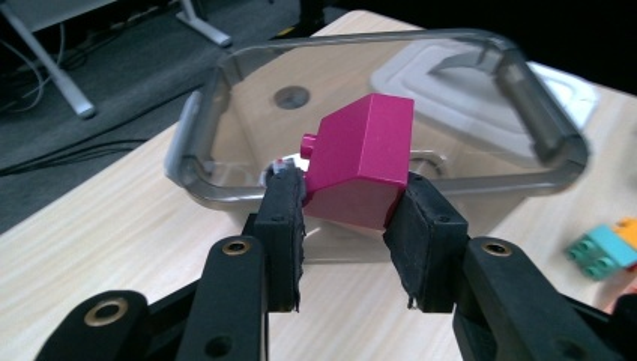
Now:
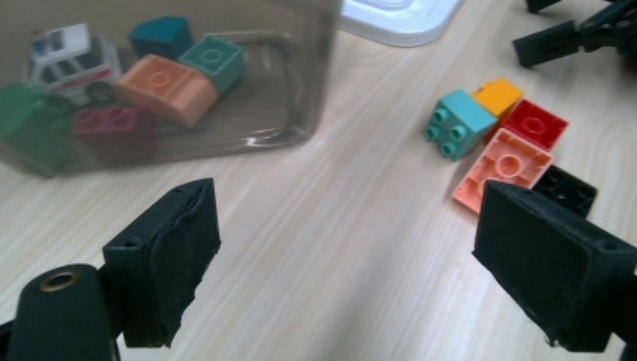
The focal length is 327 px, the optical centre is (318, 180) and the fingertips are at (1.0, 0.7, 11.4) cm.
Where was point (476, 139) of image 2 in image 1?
[622, 269]
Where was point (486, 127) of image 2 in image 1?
[631, 261]
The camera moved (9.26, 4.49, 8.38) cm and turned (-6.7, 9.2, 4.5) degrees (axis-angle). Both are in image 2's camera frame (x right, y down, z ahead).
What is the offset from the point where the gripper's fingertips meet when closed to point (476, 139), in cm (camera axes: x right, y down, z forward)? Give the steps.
Same point in image 1: (622, 269)
Lens distortion: small
Without the rotation = (622, 269) rotated by (6.7, -9.2, -4.5) degrees = (535, 202)
Shift in y = 202 - 139 = 63 px
Pixels from centre = 202 - 180 = 22 px
Depth = (focal length × move down - pixels from centre × move ahead) / shift = (327 × 4.49 - 22 × 8.38) / 63 = (1468.23 - 184.36) / 63 = 1283.87 / 63 = 20.4 cm
Right of the camera = (x - centre x) × depth / focal length = (476 - 318) × 20.4 / 327 = 9.9 cm
Down from the camera = (y - centre y) × depth / focal length = (139 - 180) × 20.4 / 327 = -2.6 cm
Offset = (right, down, depth) - fingertips = (9.9, -2.6, 20.4) - (1.0, 0.7, 11.4) = (8.9, -3.3, 9.0) cm
Would the fingertips close on that exact spot? no
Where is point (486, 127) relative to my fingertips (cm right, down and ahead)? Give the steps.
Same point in image 1: (631, 261)
Lens distortion: small
Without the rotation = (631, 261) rotated by (6.7, -9.2, -4.5) degrees = (542, 195)
Shift in y = 195 - 127 = 68 px
Pixels from centre = 195 - 180 = 15 px
Depth = (focal length × move down - pixels from centre × move ahead) / shift = (327 × 4.49 - 15 × 8.38) / 68 = (1468.23 - 125.7) / 68 = 1342.53 / 68 = 19.7 cm
Right of the camera = (x - centre x) × depth / focal length = (486 - 318) × 19.7 / 327 = 10.1 cm
Down from the camera = (y - centre y) × depth / focal length = (127 - 180) × 19.7 / 327 = -3.2 cm
Offset = (right, down, depth) - fingertips = (10.1, -3.2, 19.7) - (1.0, 0.7, 11.4) = (9.1, -3.9, 8.3) cm
Would the fingertips close on that exact spot? no
